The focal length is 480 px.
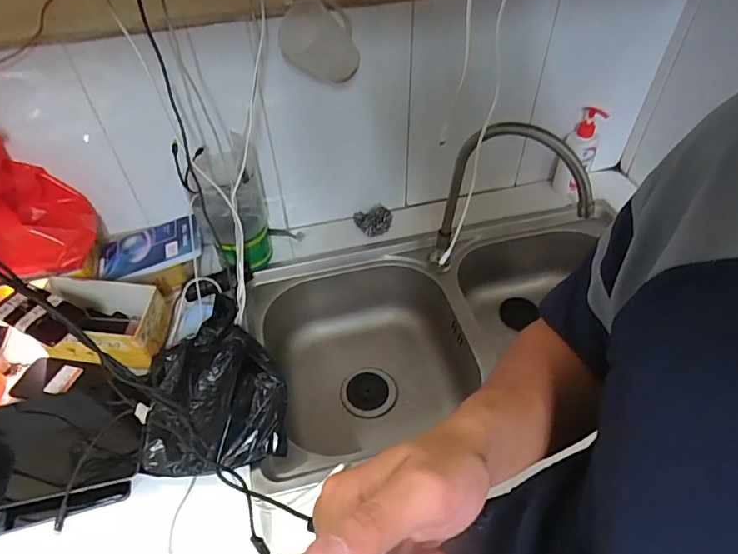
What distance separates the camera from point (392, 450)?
24.8 cm

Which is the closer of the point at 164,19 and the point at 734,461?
the point at 734,461

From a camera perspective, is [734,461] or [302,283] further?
[302,283]

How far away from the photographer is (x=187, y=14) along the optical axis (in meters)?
0.62

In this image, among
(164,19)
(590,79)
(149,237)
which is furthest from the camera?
(590,79)

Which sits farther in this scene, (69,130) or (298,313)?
(298,313)

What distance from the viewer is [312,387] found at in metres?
0.92

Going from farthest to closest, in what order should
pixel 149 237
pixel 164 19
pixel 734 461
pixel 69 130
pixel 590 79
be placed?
1. pixel 590 79
2. pixel 149 237
3. pixel 69 130
4. pixel 164 19
5. pixel 734 461

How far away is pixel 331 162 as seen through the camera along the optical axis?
3.881ft

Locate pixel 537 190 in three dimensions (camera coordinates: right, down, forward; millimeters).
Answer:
(353, -181, 1019)

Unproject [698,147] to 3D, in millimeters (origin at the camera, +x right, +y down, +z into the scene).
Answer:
(168, -66, 249)

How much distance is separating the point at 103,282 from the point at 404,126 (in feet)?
2.25

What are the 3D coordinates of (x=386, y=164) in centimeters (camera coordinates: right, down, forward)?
(4.3, -28.5, 123.5)

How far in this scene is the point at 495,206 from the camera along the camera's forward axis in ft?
3.36

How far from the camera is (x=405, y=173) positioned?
128.7 cm

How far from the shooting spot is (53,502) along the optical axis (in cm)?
60.6

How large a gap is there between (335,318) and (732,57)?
824 millimetres

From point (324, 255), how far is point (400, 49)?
373mm

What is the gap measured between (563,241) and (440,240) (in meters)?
0.27

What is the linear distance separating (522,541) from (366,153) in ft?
3.04

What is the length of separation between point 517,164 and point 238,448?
2.336ft

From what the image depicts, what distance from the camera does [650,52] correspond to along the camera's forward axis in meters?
0.88

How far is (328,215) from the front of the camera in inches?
55.60
